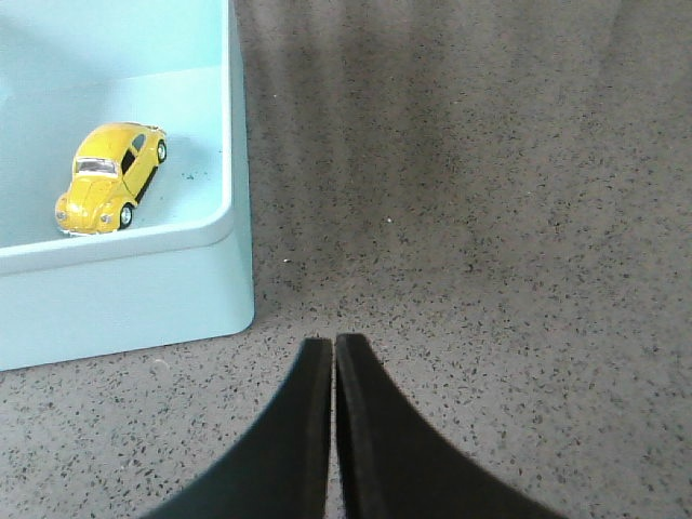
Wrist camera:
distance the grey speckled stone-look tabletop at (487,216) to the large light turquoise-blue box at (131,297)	22.8 cm
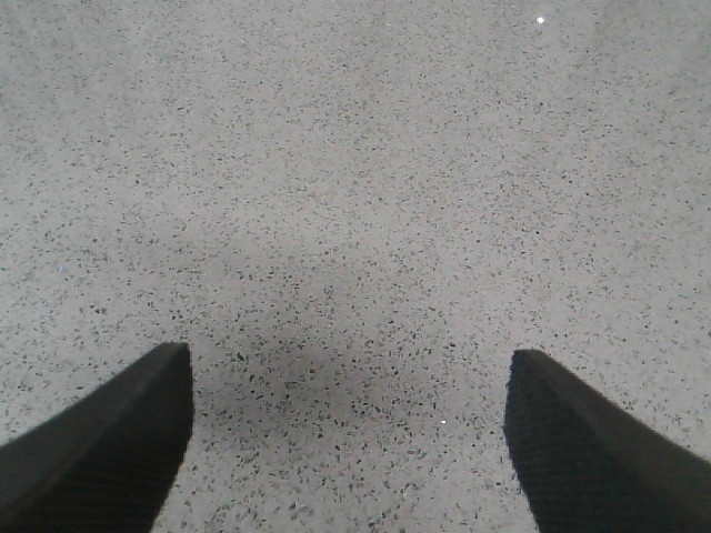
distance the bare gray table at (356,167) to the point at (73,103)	20.4 cm
